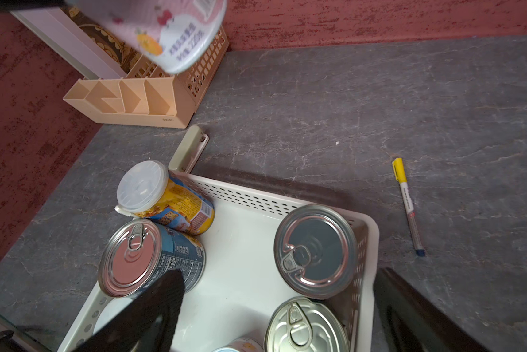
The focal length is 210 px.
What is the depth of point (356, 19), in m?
0.50
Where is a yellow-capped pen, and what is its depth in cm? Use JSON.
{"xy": [398, 166], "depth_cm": 33.7}
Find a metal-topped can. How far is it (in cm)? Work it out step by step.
Pixel: (314, 247)
Endpoints: (273, 251), (356, 251)
Size in pixels = 356 - 273 = 83 px
True size: about 8.3 cm
Depth = focal length * true size / size in pixels = 210 * 8.3 / 83 = 21.0 cm
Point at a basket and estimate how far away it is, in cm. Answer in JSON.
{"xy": [153, 99], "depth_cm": 50.3}
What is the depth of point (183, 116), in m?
0.49
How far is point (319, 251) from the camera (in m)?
0.21
